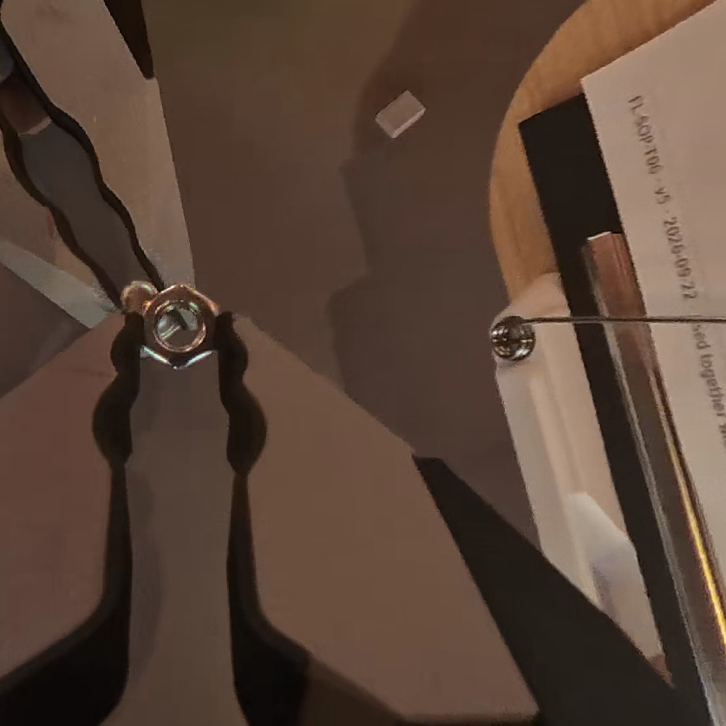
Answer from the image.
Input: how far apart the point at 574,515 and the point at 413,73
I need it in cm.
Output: 19.4
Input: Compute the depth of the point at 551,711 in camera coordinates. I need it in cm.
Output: 7.0
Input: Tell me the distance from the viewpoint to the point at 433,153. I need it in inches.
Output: 11.7
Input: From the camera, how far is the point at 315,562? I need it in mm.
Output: 80
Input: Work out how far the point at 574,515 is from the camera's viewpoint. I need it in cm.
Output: 18.8
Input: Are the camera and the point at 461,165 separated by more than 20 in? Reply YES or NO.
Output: NO
